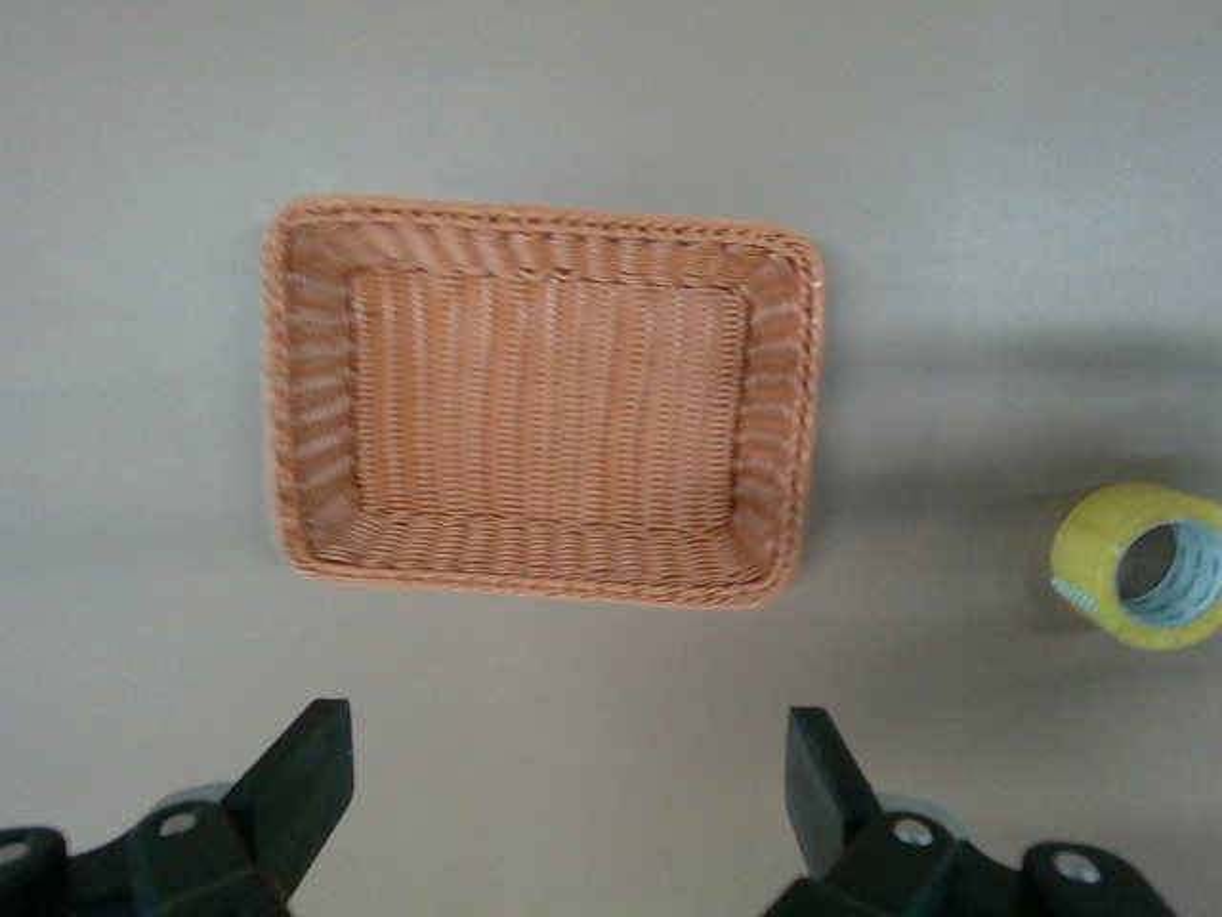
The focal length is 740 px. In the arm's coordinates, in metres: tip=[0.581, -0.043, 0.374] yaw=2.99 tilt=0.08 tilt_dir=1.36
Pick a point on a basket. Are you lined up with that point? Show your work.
Basket: at (527, 400)
Spot straight below the gripper: (605, 468)
Error right in the picture ~ -0.053 m
Error up in the picture ~ 0.050 m
Picture right, in the arm's axes = (cos(yaw), sin(yaw)) = (cos(2.99), sin(2.99)) = (-0.989, 0.151)
Picture up, in the arm's axes = (-sin(yaw), cos(yaw)) = (-0.151, -0.989)
Move = error right * picture right + error up * picture up = -0.053 * (-0.989, 0.151) + 0.050 * (-0.151, -0.989) = (0.045, -0.057) m
Goal = tip + move = (0.581, -0.043) + (0.045, -0.057) = (0.626, -0.100) m
Distance to move = sqrt(0.045**2 + (-0.057)**2) = 0.073 m
Lined up (within 0.02 m)? 0.073 >= 0.02, so no
